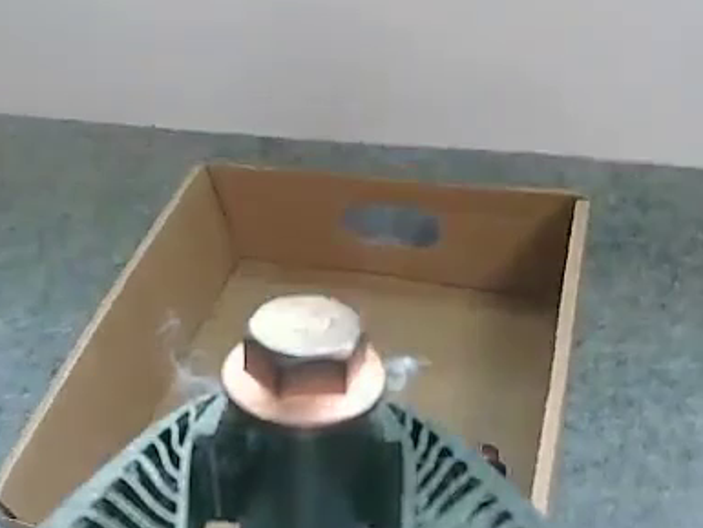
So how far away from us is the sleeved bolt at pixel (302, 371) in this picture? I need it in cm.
roughly 10.4 centimeters
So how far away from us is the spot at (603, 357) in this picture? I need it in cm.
roughly 37.9 centimeters
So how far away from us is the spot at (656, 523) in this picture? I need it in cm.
roughly 31.9 centimeters
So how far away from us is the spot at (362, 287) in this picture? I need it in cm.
roughly 42.8 centimeters
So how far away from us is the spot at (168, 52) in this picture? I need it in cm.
roughly 50.3 centimeters
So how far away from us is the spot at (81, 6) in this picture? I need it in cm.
roughly 49.9 centimeters
